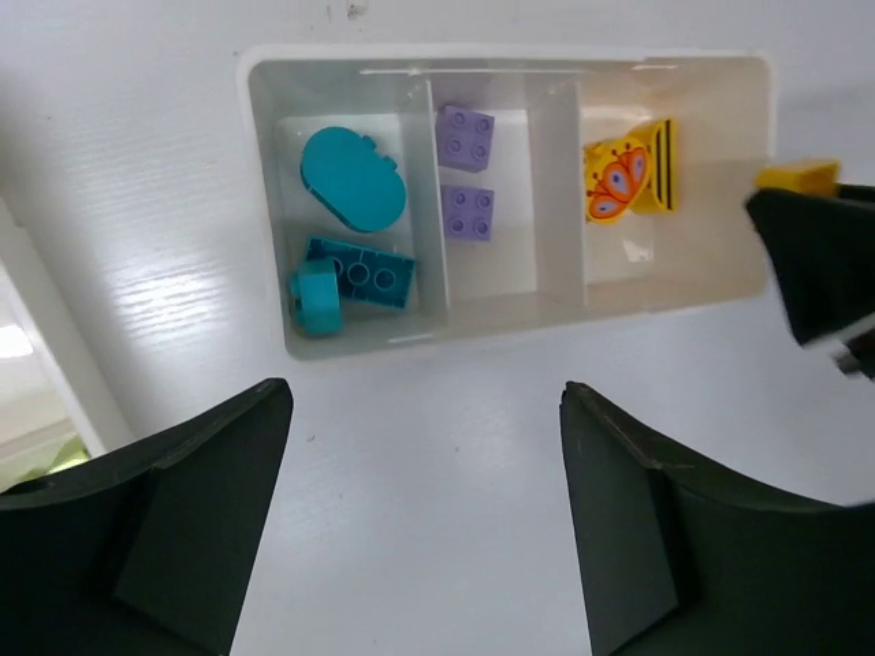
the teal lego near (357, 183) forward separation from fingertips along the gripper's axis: 17 centimeters
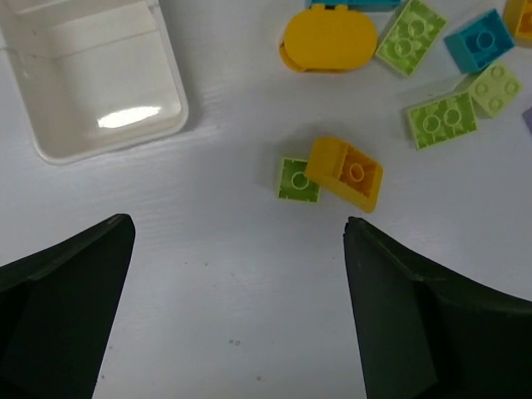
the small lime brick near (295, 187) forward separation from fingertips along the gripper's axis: 10 centimeters
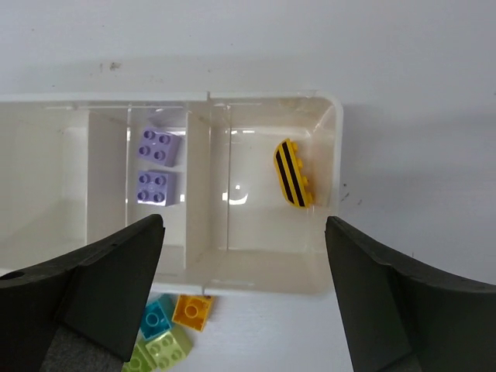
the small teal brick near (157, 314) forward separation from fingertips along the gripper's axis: 1 centimeter
